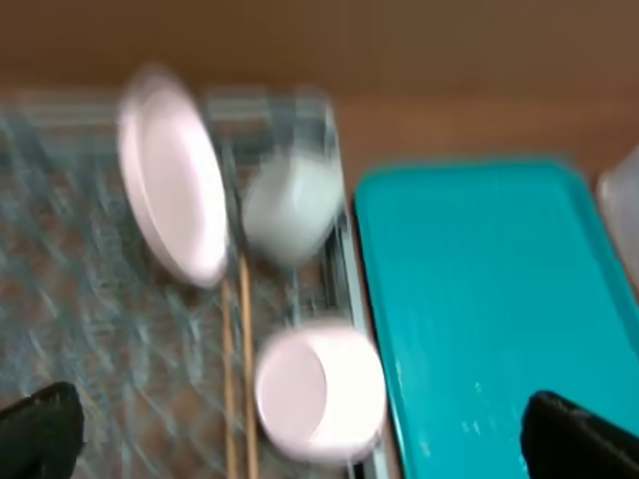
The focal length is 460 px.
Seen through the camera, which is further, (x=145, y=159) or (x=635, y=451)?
(x=145, y=159)

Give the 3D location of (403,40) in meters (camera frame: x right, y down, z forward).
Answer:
(0.103, -0.247, 0.575)

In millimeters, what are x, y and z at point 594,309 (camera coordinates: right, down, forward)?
(316, 81, 536)

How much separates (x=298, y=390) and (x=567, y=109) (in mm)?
584

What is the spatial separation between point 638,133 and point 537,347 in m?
0.39

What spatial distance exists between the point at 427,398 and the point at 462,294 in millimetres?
127

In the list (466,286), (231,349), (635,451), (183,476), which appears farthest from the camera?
(466,286)

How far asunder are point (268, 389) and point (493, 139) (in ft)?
1.52

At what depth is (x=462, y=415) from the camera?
467 mm

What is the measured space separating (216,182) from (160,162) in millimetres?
80

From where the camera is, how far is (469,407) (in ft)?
1.55

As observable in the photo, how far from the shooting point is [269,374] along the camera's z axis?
1.270 feet

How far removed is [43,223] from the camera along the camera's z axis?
0.49 m

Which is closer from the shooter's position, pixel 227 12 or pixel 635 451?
pixel 635 451

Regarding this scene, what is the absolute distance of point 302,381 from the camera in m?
0.36

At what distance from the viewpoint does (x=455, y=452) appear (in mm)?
450

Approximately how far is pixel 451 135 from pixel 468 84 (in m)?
0.08

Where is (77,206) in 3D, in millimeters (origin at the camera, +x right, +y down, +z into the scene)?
(-272, -37, 506)

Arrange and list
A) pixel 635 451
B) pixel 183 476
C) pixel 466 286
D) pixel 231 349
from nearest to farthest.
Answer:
pixel 635 451, pixel 183 476, pixel 231 349, pixel 466 286

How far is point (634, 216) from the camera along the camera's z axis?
1.879 ft

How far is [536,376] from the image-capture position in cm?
49.3

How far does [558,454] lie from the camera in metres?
0.08

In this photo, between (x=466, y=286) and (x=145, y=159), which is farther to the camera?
(x=466, y=286)
